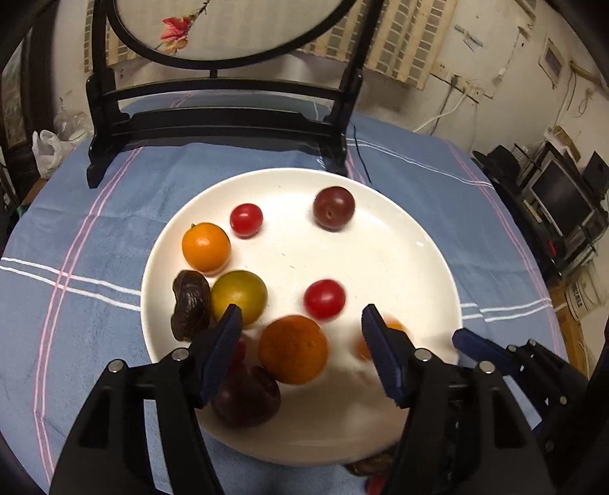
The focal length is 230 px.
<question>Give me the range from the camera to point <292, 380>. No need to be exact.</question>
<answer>Around 12 centimetres.</answer>
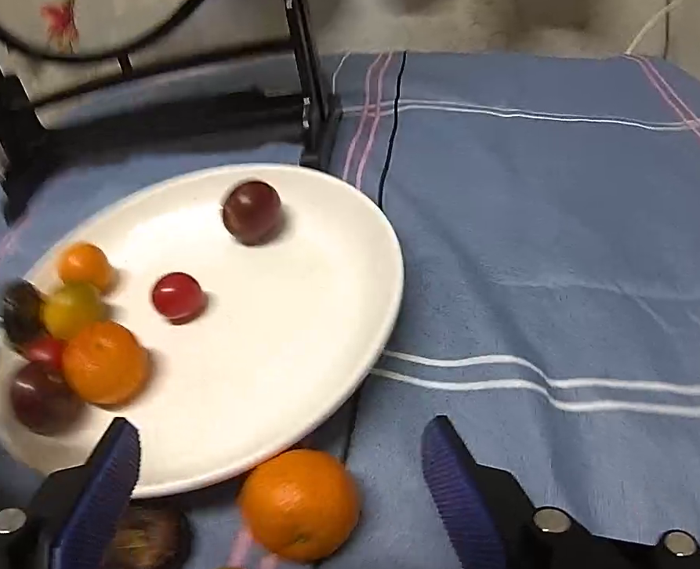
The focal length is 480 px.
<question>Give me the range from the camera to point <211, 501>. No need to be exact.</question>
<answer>Around 20 centimetres.</answer>
